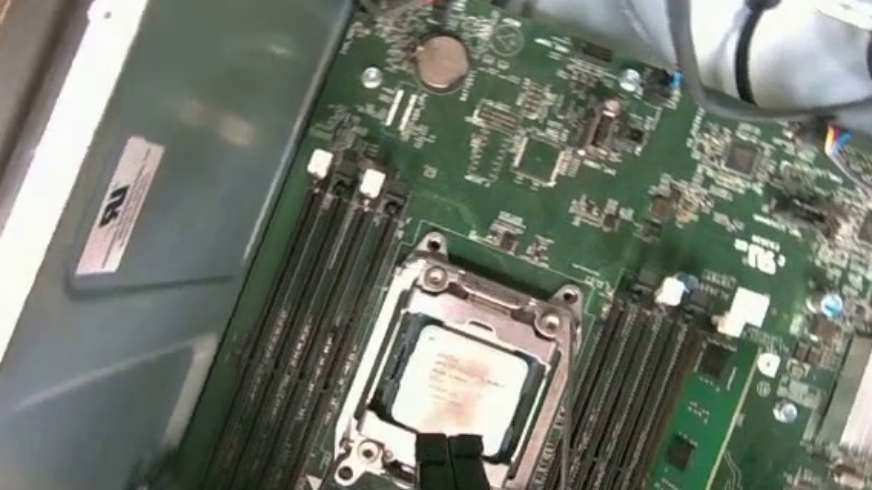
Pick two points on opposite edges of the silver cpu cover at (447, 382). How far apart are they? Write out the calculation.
Actual size ≈ 7.8 cm
Edge pixels: (364, 350), (555, 423)
Size in the image = √((555 − 364)² + (423 − 350)²) = 204 px
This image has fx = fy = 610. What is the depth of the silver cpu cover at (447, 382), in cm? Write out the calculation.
Depth = focal length × actual size / size in the image = 610 × 7.8 / 204 = 23.3 cm
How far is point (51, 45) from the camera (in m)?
0.09
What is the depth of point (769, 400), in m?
0.23
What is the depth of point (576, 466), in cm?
23.0
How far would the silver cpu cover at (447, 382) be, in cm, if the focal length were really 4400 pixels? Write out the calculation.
Depth = focal length × actual size / size in the image = 4400 × 7.8 / 204 = 168.2 cm
